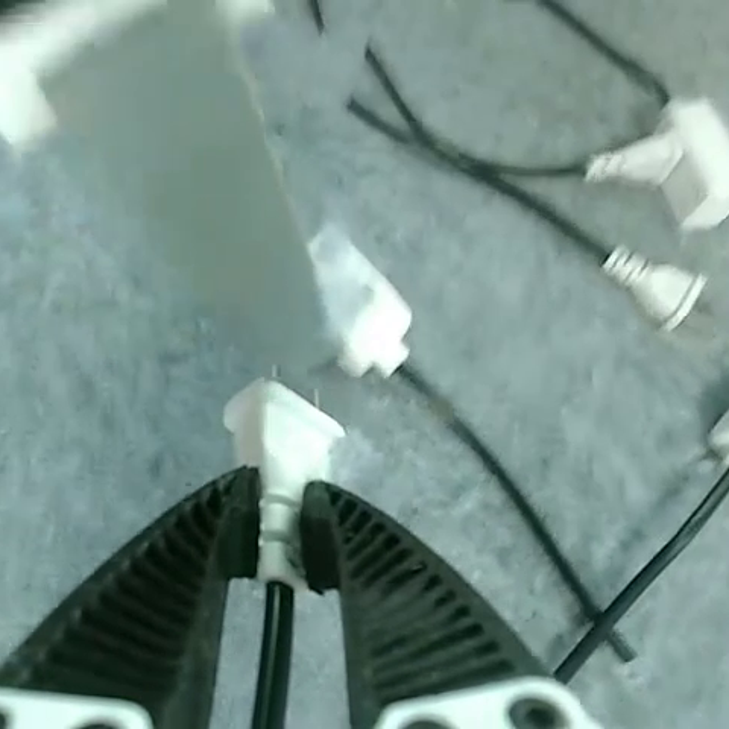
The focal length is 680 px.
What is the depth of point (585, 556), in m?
0.245
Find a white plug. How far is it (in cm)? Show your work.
Pixel: (693, 158)
Opposite edges: (647, 138), (709, 226)
Size in pixels = √((709 - 647)² + (226 - 138)²) = 108 px
Actual size ≈ 4.8 cm
Distance = focal length × actual size / size in pixels = 680 × 4.8 / 108 = 30.2 cm
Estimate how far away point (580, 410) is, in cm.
26.6
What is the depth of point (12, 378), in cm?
24.3
